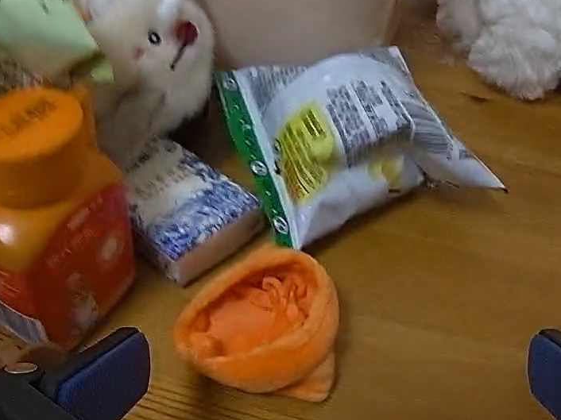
(1) Would the robot find the orange toy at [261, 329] too wide for its fingers, which open to 0.1 m? Reply YES or NO.
Solution: NO
(2) Tell me whether the orange toy needs to go down or up in the image to reach the snack packet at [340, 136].
Solution: up
